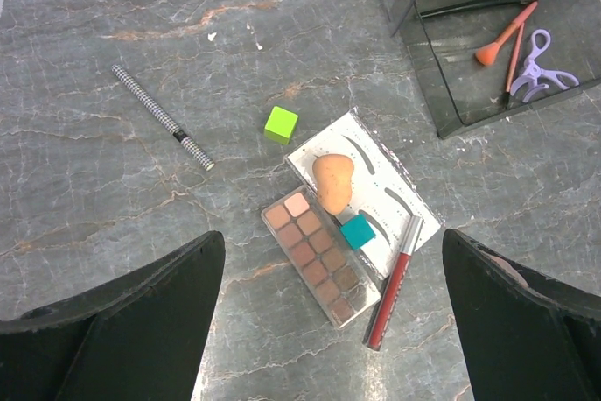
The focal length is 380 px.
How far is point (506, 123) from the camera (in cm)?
43.0
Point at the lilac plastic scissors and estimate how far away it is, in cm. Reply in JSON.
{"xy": [533, 73], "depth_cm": 42.2}
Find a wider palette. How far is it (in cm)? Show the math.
Location: (326, 263)
Endpoints: (283, 198), (360, 313)
Span in the image = sqrt((360 - 283)^2 + (313 - 198)^2) = 138 px
Real span ≈ 12.9 cm
Depth = focal length * real span / span in the image = 380 * 12.9 / 138 = 35.5 cm
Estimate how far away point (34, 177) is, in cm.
32.1
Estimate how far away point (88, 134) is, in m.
0.337
